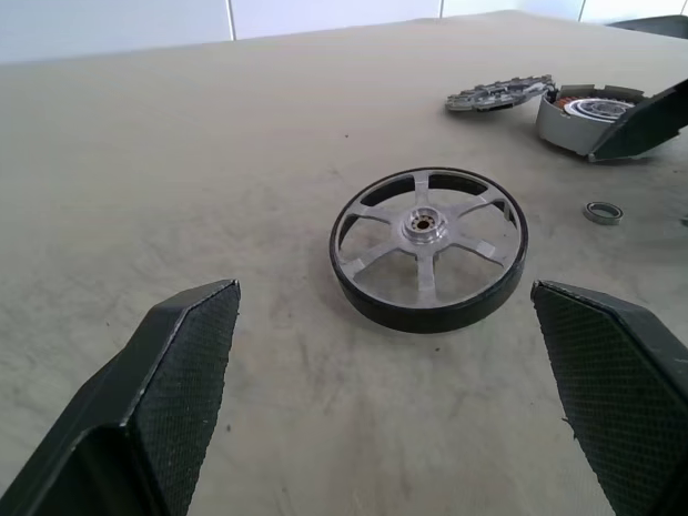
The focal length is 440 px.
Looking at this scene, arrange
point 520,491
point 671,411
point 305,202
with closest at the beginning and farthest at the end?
point 671,411
point 520,491
point 305,202

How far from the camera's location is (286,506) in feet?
0.427

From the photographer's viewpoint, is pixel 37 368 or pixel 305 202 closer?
pixel 37 368

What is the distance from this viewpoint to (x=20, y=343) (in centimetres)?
18.7

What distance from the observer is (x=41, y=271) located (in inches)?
8.91

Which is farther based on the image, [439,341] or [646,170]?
[646,170]

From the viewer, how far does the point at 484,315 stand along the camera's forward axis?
17.7 centimetres

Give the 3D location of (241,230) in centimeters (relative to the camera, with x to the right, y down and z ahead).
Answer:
(-5.8, -1.6, 25.3)

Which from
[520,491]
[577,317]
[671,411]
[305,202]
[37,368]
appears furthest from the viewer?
[305,202]

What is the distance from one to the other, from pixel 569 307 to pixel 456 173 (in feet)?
0.444

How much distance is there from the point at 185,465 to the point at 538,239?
216 millimetres

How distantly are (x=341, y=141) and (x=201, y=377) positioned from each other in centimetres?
29.1

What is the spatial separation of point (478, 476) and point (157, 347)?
11.4 cm

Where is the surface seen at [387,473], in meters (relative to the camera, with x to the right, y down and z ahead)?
(0.014, 0.069, 0.139)

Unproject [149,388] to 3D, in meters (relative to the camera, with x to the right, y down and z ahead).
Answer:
(-0.027, 0.018, 0.061)

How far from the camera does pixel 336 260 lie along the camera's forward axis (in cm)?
19.3

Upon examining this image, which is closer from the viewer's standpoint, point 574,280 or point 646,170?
point 574,280

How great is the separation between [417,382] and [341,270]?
0.056 metres

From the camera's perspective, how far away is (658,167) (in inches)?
12.19

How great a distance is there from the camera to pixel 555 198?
0.272m

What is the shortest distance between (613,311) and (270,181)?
0.249 metres

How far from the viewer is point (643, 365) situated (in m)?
0.064

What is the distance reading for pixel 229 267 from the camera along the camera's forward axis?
0.225 m
